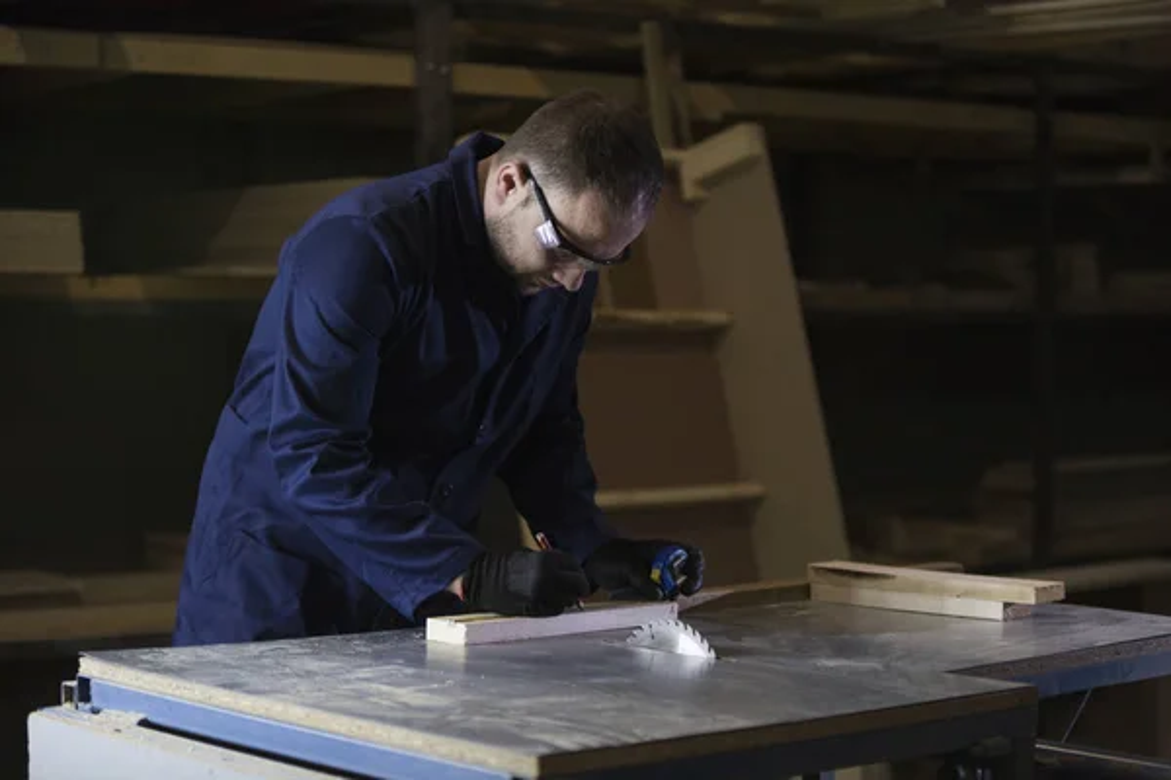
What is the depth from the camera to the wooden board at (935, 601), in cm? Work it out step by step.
Edges: (811, 591), (1029, 615)
True span across the view ≈ 37.4 cm
Apparent span = √((1029 − 811)² + (615 − 591)²) = 219 px
Focal length ≈ 1870 px
Depth = focal length × true span ÷ apparent span = 1870 × 37.4 ÷ 219 = 319.4 cm
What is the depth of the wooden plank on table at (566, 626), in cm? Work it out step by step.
Edges: (425, 634), (678, 613)
True span across the view ≈ 38.6 cm
Apparent span = √((678 − 425)² + (634 − 613)²) = 254 px
Depth = focal length × true span ÷ apparent span = 1870 × 38.6 ÷ 254 = 284.2 cm
